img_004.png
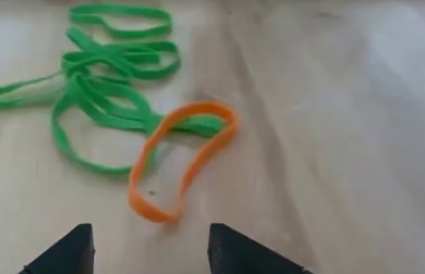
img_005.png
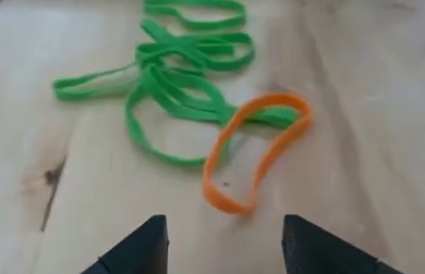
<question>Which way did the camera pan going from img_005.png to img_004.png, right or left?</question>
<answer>Right.</answer>
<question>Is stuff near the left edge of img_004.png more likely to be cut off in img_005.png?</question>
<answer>No.</answer>
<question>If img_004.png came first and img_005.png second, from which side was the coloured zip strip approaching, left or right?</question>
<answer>Left.</answer>
